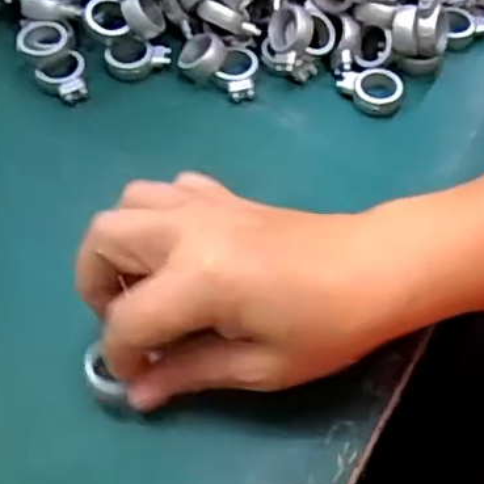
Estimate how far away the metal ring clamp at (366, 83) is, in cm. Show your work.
Opposite edges: (334, 71), (402, 102)
Actual size ≈ 4.0 cm
Apparent size = √((402 - 334)² + (102 - 71)²) = 75 px
Focal length ≈ 770 px
Distance = focal length × actual size / apparent size = 770 × 4.0 / 75 = 41.1 cm
